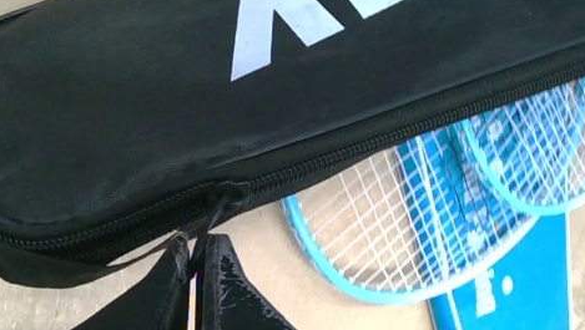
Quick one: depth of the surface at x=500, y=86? 7.3 inches
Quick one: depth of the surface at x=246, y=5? 6.9 inches
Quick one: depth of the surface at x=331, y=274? 10.4 inches
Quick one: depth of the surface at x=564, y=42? 7.8 inches
